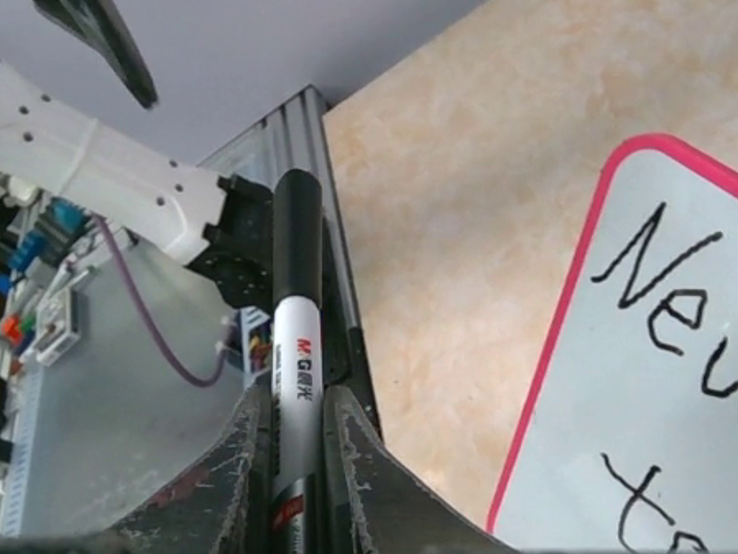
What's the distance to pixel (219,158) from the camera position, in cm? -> Approx. 89.7cm
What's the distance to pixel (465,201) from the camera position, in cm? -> Approx. 62.6cm
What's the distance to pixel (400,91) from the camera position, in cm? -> Approx. 75.6cm
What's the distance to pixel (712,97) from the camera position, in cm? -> Approx. 53.6cm
